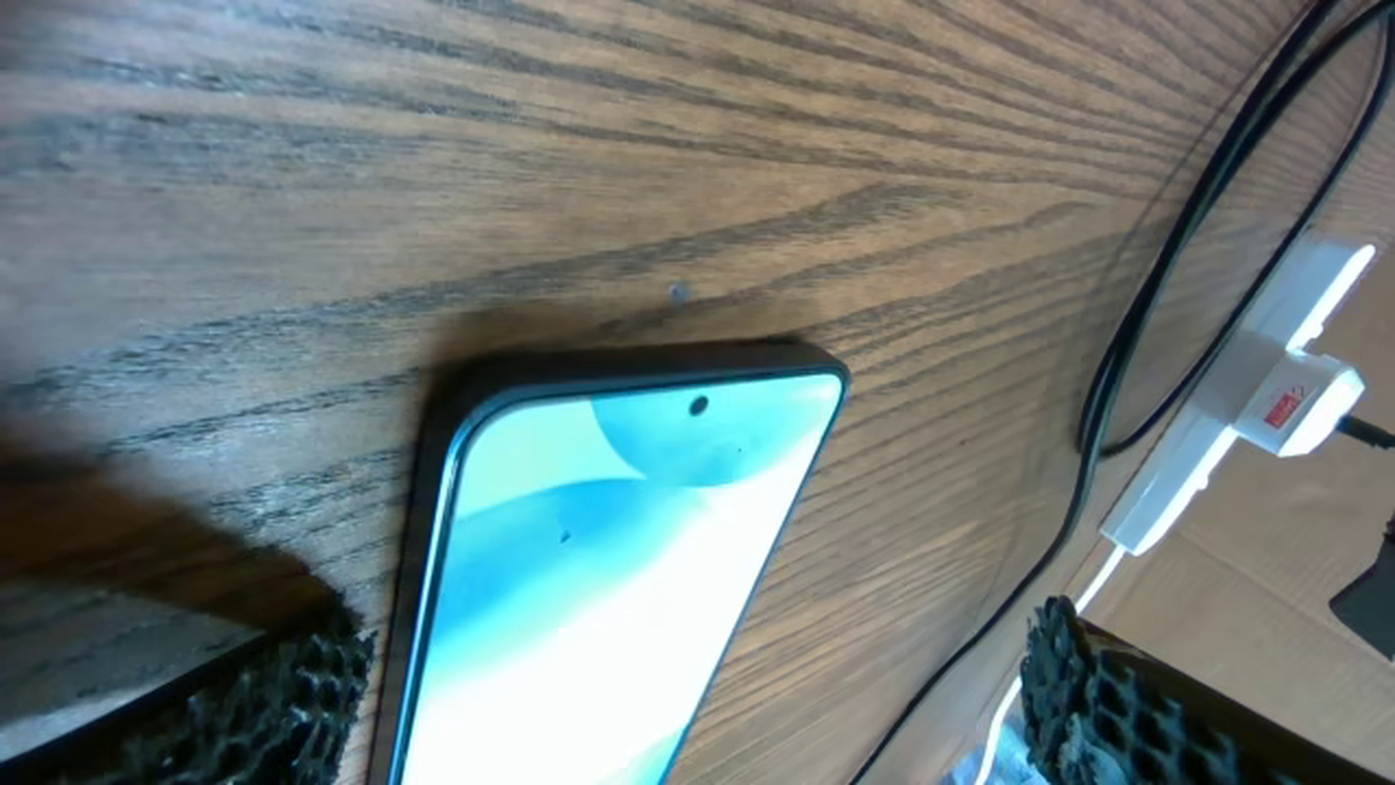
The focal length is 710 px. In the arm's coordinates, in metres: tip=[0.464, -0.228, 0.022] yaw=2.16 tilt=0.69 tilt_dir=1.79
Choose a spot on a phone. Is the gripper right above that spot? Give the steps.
Phone: pixel (611, 570)
Going straight down, the gripper lands at: (606, 541)
Offset right in the image ≈ 0.001 m
Offset up in the image ≈ -0.008 m
Image right, in the arm's axes = (cos(yaw), sin(yaw)) = (cos(2.16), sin(2.16)) = (-0.556, 0.831)
Image up, in the arm's axes = (-sin(yaw), cos(yaw)) = (-0.831, -0.556)
Move = offset right × image right + offset up × image up = 0.001 × (-0.556, 0.831) + (-0.008) × (-0.831, -0.556) = (0.006, 0.005) m
Target = tip + move = (0.464, -0.228) + (0.006, 0.005) = (0.470, -0.223) m
Length of the move = √(0.006² + 0.005²) = 0.008 m
Lined up (within 0.02 m)? 0.008 < 0.02, so yes
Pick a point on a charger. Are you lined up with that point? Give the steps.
Charger: pixel (1291, 402)
Going straight down, the gripper lands at: (606, 541)
Offset right in the image ≈ 0.376 m
Offset up in the image ≈ -0.139 m, after correcting for the viewing angle (in raw pixels, the point is above the landing spot)
Image right, in the arm's axes = (cos(yaw), sin(yaw)) = (cos(2.16), sin(2.16)) = (-0.556, 0.831)
Image up, in the arm's axes = (-sin(yaw), cos(yaw)) = (-0.831, -0.556)
Move = offset right × image right + offset up × image up = 0.376 × (-0.556, 0.831) + (-0.139) × (-0.831, -0.556) = (-0.094, 0.390) m
Target = tip + move = (0.464, -0.228) + (-0.094, 0.390) = (0.370, 0.162) m
Length of the move = √((-0.094)² + 0.390²) = 0.401 m
Lined up (within 0.02 m)? 0.401 ≥ 0.02, so no
